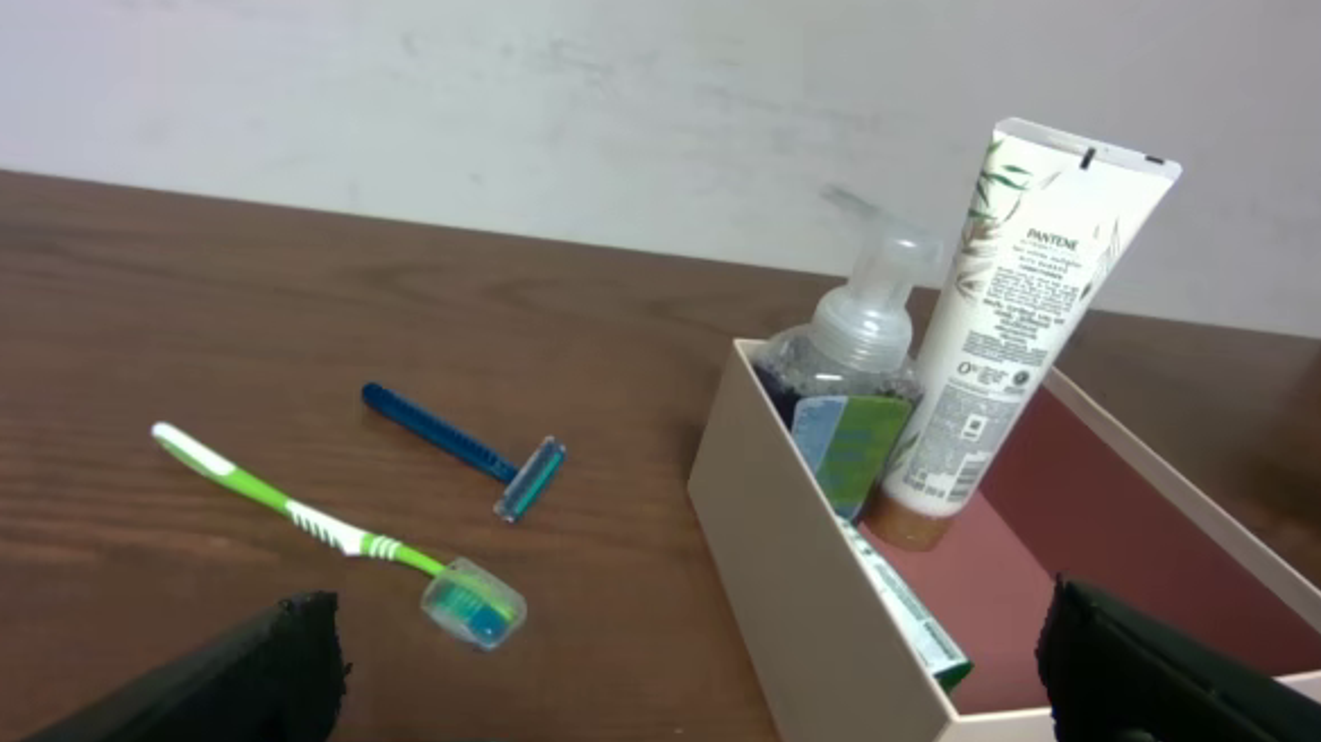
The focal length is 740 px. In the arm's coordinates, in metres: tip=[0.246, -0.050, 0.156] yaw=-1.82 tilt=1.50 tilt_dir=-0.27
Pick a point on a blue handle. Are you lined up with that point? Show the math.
Blue handle: pixel (383, 399)
Where the gripper would land if lowered vertically: below the image
Offset right in the image ≈ -0.112 m
Offset up in the image ≈ 0.249 m
Image right, in the arm's axes = (cos(yaw), sin(yaw)) = (cos(-1.82), sin(-1.82)) = (-0.247, -0.969)
Image up, in the arm's axes = (-sin(yaw), cos(yaw)) = (0.969, -0.247)
Move = offset right × image right + offset up × image up = -0.112 × (-0.247, -0.969) + 0.249 × (0.969, -0.247) = (0.269, 0.047) m
Goal = tip + move = (0.246, -0.050) + (0.269, 0.047) = (0.515, -0.003) m
Distance to move = √(0.269² + 0.047²) = 0.273 m
Lined up (within 0.02 m)? 0.273 ≥ 0.02, so no
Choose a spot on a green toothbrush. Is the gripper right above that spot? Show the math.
Green toothbrush: pixel (473, 602)
Where the gripper would land if lowered vertically: below the image
Offset right in the image ≈ -0.038 m
Offset up in the image ≈ 0.131 m
Image right, in the arm's axes = (cos(yaw), sin(yaw)) = (cos(-1.82), sin(-1.82)) = (-0.247, -0.969)
Image up, in the arm's axes = (-sin(yaw), cos(yaw)) = (0.969, -0.247)
Move = offset right × image right + offset up × image up = -0.038 × (-0.247, -0.969) + 0.131 × (0.969, -0.247) = (0.136, 0.004) m
Goal = tip + move = (0.246, -0.050) + (0.136, 0.004) = (0.382, -0.046) m
Distance to move = √(0.136² + 0.004²) = 0.136 m
Lined up (within 0.02 m)? 0.136 ≥ 0.02, so no
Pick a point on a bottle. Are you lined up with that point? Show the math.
Bottle: pixel (835, 365)
Where the gripper would land if lowered vertically: below the image
Offset right in the image ≈ 0.085 m
Offset up in the image ≈ 0.201 m
Image right, in the arm's axes = (cos(yaw), sin(yaw)) = (cos(-1.82), sin(-1.82)) = (-0.247, -0.969)
Image up, in the arm's axes = (-sin(yaw), cos(yaw)) = (0.969, -0.247)
Move = offset right × image right + offset up × image up = 0.085 × (-0.247, -0.969) + 0.201 × (0.969, -0.247) = (0.174, -0.132) m
Goal = tip + move = (0.246, -0.050) + (0.174, -0.132) = (0.420, -0.182) m
Distance to move = √(0.174² + (-0.132)²) = 0.218 m
Lined up (within 0.02 m)? 0.218 ≥ 0.02, so no
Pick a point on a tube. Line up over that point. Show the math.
Tube: pixel (1071, 191)
Where the gripper would land if lowered vertically: below the image
Offset right in the image ≈ 0.161 m
Offset up in the image ≈ 0.231 m
Image right, in the arm's axes = (cos(yaw), sin(yaw)) = (cos(-1.82), sin(-1.82)) = (-0.247, -0.969)
Image up, in the arm's axes = (-sin(yaw), cos(yaw)) = (0.969, -0.247)
Move = offset right × image right + offset up × image up = 0.161 × (-0.247, -0.969) + 0.231 × (0.969, -0.247) = (0.184, -0.213) m
Goal = tip + move = (0.246, -0.050) + (0.184, -0.213) = (0.430, -0.263) m
Distance to move = √(0.184² + (-0.213)²) = 0.281 m
Lined up before moving (within 0.02 m)? 0.281 ≥ 0.02, so no
